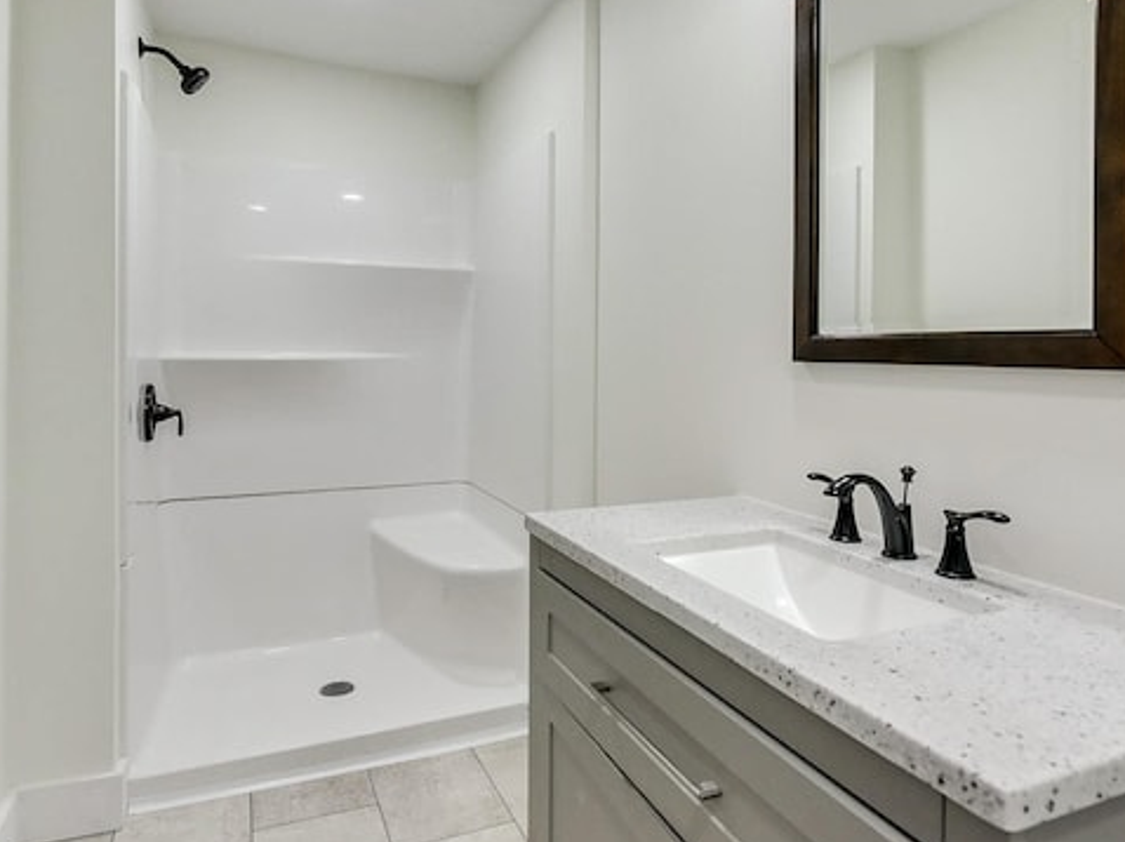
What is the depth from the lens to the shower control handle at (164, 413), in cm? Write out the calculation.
Edges: (149, 383), (149, 442)
True size parallel to the image plane ≈ 19.6 cm
Size in the image = 442 - 383 = 59 px
Focal length ≈ 730 px
Depth = focal length × true size / size in the image = 730 × 19.6 / 59 = 242.5 cm
